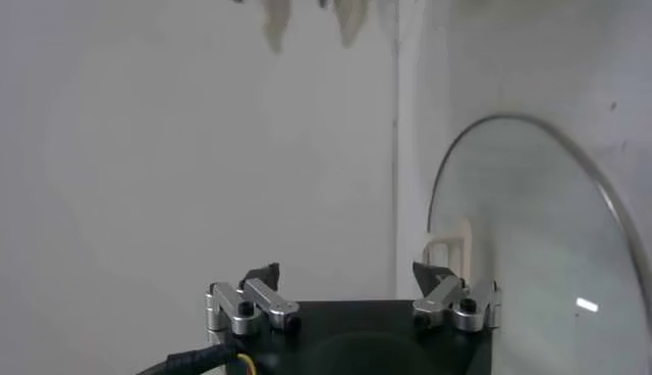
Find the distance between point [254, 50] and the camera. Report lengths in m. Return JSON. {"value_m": 0.543}
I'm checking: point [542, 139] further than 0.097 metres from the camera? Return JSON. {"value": true}
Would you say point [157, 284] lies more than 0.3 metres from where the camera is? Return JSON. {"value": true}
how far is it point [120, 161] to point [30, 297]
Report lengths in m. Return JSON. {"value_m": 0.289}
